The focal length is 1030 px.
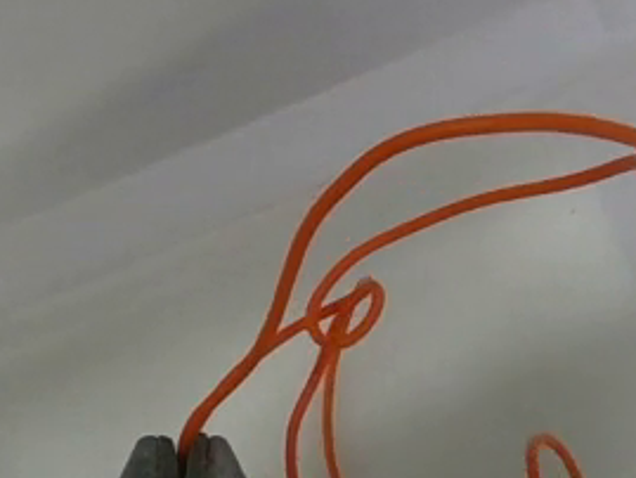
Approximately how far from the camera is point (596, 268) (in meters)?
0.212

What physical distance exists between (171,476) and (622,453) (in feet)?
0.383

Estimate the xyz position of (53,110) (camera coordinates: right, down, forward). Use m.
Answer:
(-0.052, -0.025, 0.198)

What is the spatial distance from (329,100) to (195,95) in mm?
27

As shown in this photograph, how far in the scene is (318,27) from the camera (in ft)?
0.686

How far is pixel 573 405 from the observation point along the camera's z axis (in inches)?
8.14

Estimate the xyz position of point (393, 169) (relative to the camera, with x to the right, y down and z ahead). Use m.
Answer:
(0.014, -0.013, 0.207)

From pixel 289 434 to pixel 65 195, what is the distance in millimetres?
64

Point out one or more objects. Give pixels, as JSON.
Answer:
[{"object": "orange wire", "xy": [346, 313]}]

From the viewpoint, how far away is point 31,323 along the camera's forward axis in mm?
192

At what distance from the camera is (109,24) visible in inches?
7.96

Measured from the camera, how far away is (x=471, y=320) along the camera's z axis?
20.6 centimetres

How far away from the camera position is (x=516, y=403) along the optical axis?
20.5cm

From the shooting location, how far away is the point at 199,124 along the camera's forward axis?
0.203 m
